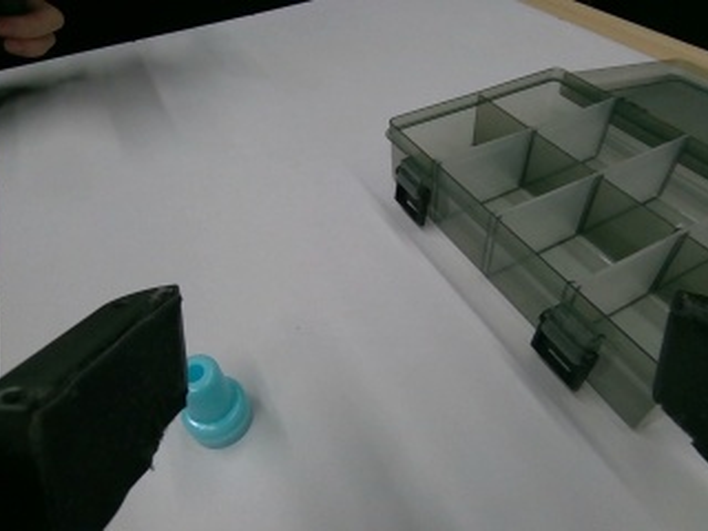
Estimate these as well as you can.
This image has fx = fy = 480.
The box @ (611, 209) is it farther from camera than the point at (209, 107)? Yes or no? No.
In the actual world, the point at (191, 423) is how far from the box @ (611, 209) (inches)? 8.4 in.
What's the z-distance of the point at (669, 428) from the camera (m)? 0.184 m.
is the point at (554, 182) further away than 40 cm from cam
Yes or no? No.
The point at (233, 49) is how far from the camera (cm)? 46.2 cm.
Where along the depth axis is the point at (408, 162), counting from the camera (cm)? 25.8 cm.
